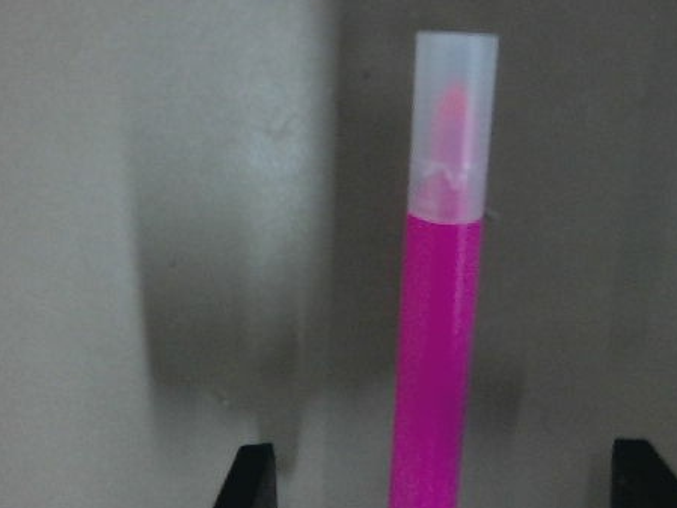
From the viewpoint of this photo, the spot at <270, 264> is 6 in away.
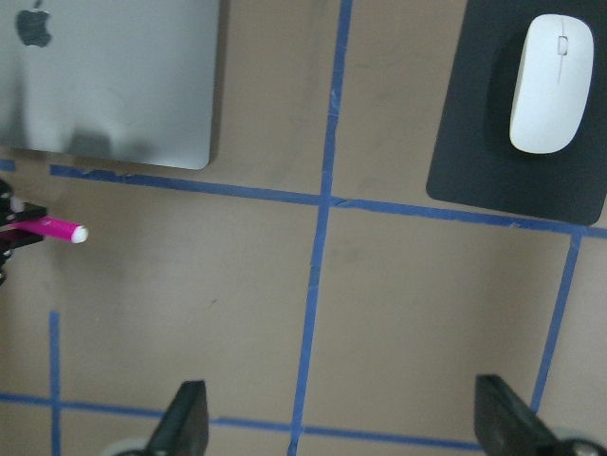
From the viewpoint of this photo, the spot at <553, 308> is 17 in away.
